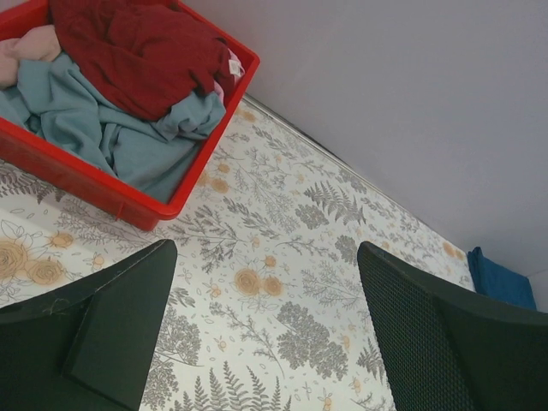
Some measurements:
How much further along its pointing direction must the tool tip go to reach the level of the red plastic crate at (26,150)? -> 17.8 centimeters
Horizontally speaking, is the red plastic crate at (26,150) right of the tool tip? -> no
